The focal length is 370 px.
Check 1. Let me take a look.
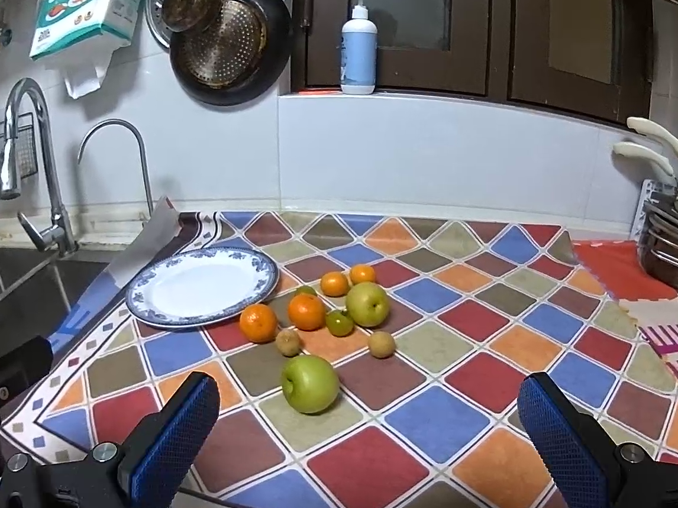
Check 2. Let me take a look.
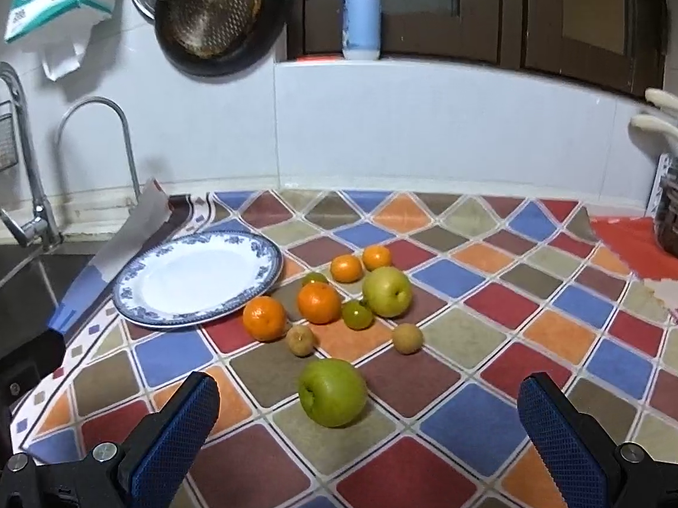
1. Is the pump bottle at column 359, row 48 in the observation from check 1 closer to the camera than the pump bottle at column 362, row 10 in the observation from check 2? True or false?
False.
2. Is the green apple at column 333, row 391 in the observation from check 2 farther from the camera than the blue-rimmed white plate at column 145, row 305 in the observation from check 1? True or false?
False.
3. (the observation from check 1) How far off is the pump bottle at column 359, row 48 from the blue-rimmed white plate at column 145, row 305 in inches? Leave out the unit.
19.8
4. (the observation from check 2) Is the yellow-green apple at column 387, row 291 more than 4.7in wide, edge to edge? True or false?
False.
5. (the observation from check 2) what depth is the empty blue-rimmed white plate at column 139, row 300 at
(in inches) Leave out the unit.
14.1
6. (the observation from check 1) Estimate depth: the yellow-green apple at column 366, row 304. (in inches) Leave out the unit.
15.2
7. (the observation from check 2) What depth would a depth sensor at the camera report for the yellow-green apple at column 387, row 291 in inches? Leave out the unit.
13.4
